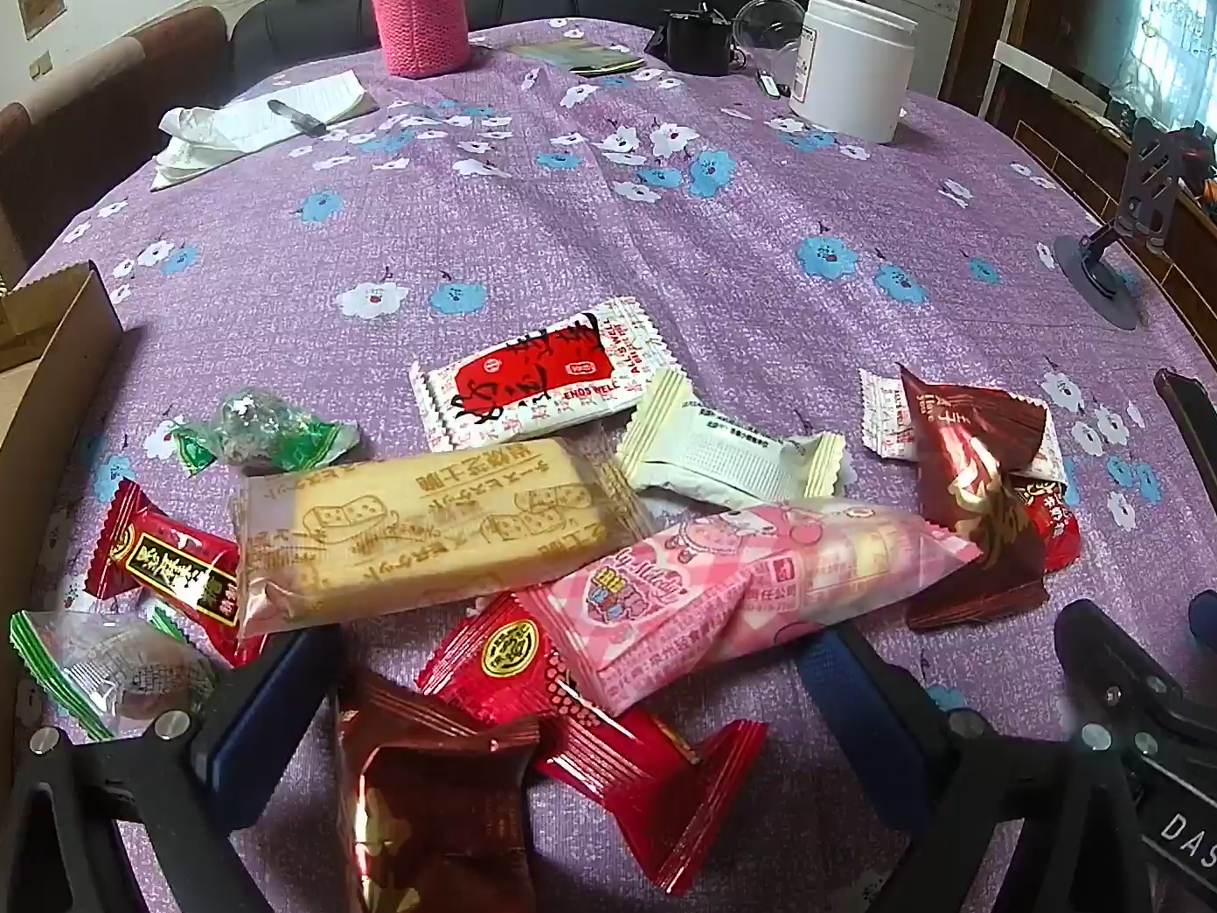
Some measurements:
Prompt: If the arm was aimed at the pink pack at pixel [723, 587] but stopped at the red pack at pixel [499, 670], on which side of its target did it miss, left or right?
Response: left

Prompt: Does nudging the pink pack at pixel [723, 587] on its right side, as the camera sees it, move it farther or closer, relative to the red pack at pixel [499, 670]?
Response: closer

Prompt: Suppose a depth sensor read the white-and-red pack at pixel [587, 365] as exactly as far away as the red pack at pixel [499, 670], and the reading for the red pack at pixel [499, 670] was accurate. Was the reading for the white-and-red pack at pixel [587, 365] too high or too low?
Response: too low

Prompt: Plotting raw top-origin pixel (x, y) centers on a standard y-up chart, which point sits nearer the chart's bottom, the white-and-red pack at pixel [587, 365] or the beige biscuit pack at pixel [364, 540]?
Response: the white-and-red pack

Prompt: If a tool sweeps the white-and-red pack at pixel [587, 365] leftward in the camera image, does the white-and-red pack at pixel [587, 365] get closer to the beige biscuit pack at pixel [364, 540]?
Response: yes

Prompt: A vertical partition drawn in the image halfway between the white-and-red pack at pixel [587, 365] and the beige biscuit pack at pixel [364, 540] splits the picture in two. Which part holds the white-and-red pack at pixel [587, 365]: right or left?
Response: right

